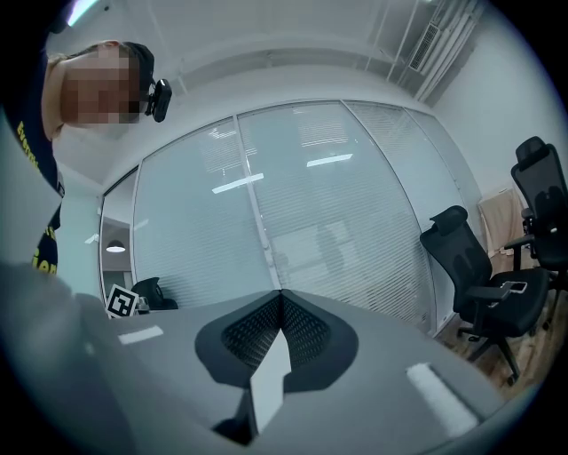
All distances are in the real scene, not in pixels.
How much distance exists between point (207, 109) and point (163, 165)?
29.17 inches

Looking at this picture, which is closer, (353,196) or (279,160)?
(353,196)

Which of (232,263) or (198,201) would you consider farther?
(198,201)

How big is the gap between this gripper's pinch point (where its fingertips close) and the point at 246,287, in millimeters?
685

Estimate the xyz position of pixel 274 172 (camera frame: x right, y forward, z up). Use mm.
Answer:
(-55, 828, 338)

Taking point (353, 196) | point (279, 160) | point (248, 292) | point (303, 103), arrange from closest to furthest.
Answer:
1. point (248, 292)
2. point (353, 196)
3. point (279, 160)
4. point (303, 103)

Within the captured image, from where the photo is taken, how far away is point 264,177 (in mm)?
823

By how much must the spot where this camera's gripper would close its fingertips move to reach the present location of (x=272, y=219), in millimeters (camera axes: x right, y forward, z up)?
(-57, 653, 84)

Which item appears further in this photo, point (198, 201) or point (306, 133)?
point (306, 133)

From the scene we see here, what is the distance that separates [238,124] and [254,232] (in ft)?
3.05

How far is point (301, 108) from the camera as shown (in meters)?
0.98

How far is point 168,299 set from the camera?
1.873 feet

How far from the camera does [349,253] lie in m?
0.71

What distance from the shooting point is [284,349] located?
0.40 meters

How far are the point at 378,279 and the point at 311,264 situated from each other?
431mm

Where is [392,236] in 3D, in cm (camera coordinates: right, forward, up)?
(70.1, 71.7, -7.3)

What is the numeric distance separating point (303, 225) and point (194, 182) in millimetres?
819

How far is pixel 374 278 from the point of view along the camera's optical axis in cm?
66.9

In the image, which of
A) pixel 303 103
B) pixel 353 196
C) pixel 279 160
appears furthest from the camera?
pixel 303 103

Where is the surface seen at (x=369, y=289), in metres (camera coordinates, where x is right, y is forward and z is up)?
(0.503, 0.657, -0.372)

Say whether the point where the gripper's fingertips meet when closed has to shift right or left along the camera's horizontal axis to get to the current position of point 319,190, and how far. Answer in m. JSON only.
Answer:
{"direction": "right", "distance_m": 0.233}

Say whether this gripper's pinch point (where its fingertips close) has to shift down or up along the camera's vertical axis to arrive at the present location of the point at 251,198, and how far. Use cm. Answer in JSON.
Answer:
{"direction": "up", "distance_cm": 21.5}

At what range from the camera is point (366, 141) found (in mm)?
885

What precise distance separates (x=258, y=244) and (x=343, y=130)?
110.5 centimetres

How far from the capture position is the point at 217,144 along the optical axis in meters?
0.91

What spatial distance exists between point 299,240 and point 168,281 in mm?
915

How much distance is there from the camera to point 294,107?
3.255ft
